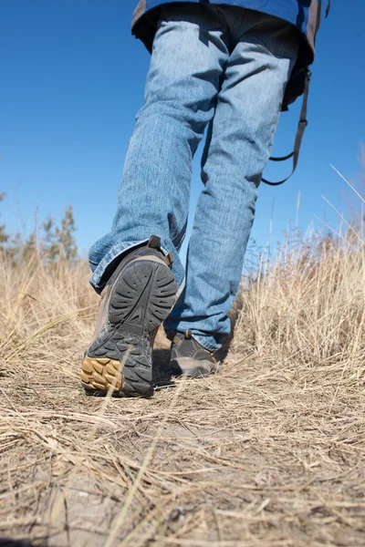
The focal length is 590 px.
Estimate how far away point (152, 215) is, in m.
0.973
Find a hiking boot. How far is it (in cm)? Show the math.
Location: (130, 323)
Endpoints: (107, 392), (156, 237)
Size in pixels = √((156 - 107)² + (392 - 237)²) = 163 px
Real size ≈ 25.0 cm
Distance from the camera = focal length · real size / size in pixels = 590 · 25.0 / 163 = 90.5 cm
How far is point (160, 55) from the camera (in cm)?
108.2
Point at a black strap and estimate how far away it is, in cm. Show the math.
Location: (297, 136)
Endpoints: (277, 185), (310, 73)
Size in pixels = √((310 - 277)² + (185 - 73)²) = 117 px
Real size ≈ 26.3 cm
Distance from the camera = focal length · real size / size in pixels = 590 · 26.3 / 117 = 132.6 cm
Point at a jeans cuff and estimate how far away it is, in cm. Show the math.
Location: (111, 258)
Endpoints: (89, 282), (147, 239)
Size in pixels = √((147 - 89)² + (282 - 239)²) = 72 px
Real size ≈ 11.7 cm
Distance from the camera = focal length · real size / size in pixels = 590 · 11.7 / 72 = 95.9 cm
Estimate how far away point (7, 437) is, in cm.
74.9
